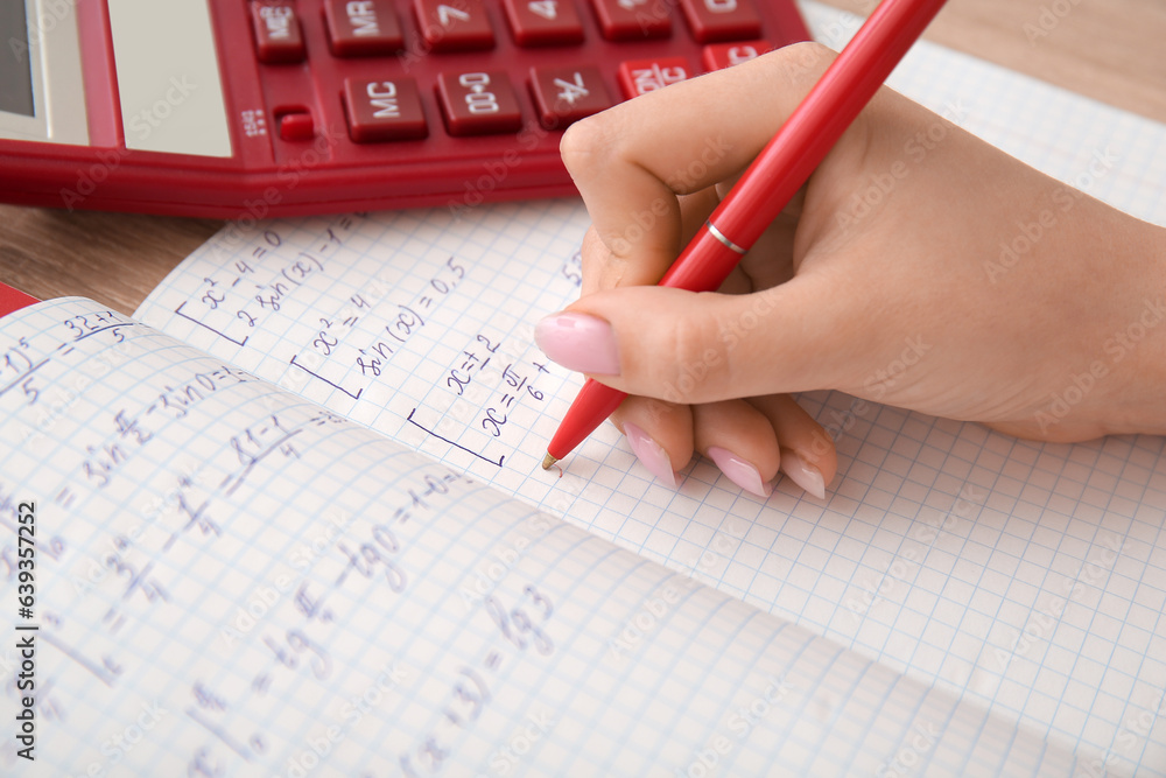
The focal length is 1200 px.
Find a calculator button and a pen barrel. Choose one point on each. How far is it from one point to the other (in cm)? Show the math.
Calculator button: at (384, 110), depth ≈ 23.0 cm
Pen barrel: at (703, 266), depth ≈ 18.8 cm
Difference across the image ≈ 6.6 cm
Depth difference = 23.0 - 18.8 = 4.2 cm
Straight-line distance = √(difference across the image² + depth difference²) = √(6.6² + 4.2²) = 7.8 cm
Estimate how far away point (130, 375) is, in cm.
18.4
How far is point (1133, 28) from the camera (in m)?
0.27
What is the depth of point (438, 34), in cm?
24.1
